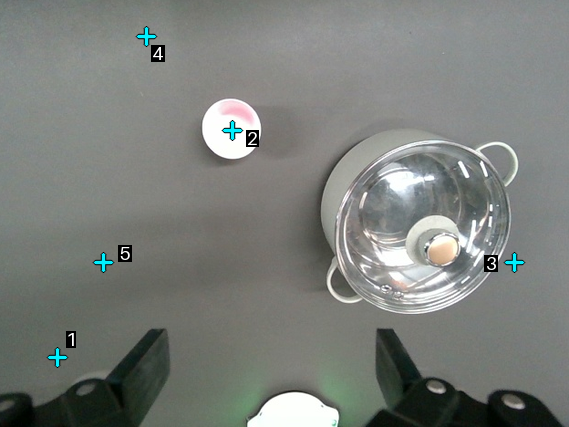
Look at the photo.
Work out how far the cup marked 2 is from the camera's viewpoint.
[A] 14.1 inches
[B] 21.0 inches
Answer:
B
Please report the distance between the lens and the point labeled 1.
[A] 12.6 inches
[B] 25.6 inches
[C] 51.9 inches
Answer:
B
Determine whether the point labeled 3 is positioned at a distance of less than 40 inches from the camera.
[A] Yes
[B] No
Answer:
A
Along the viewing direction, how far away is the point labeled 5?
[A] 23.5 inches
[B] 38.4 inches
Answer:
A
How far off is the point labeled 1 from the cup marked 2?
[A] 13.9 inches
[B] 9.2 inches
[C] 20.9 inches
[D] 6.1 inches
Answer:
C
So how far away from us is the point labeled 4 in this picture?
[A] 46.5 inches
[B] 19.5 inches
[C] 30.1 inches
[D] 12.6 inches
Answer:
B
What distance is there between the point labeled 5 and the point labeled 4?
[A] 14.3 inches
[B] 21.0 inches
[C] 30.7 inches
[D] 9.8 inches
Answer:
A
